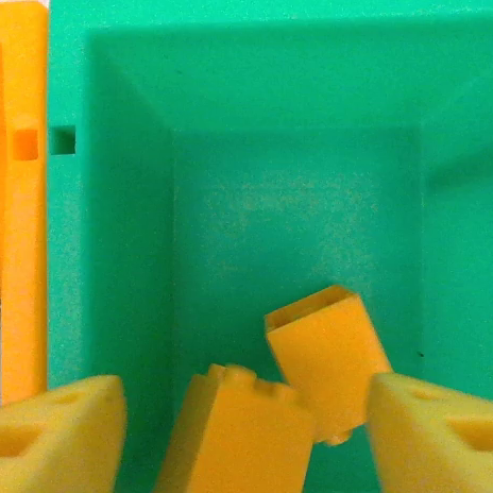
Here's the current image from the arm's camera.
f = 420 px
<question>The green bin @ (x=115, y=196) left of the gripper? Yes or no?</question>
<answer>yes</answer>
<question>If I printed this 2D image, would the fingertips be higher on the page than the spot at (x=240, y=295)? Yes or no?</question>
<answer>no</answer>
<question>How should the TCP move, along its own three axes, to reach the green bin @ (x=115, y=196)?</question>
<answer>left: 0.033 m, up: 0.035 m, forward: 0.033 m</answer>
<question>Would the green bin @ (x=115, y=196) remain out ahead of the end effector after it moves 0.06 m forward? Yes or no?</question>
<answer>no</answer>
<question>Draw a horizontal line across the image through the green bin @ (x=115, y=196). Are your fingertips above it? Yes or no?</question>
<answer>no</answer>
